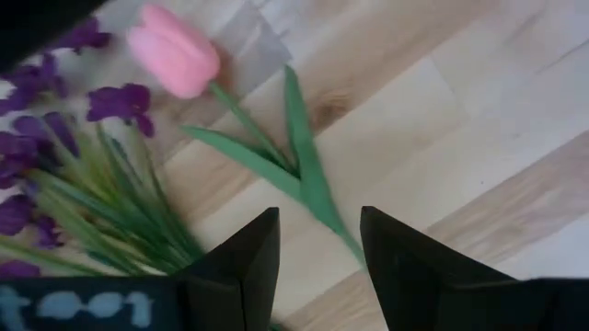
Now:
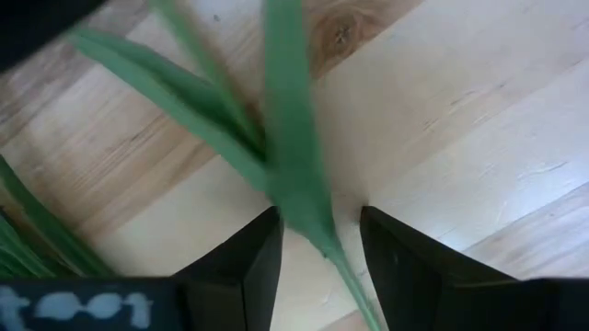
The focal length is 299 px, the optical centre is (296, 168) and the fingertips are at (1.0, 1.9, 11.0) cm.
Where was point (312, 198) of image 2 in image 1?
[322, 195]
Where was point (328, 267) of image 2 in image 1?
[336, 238]
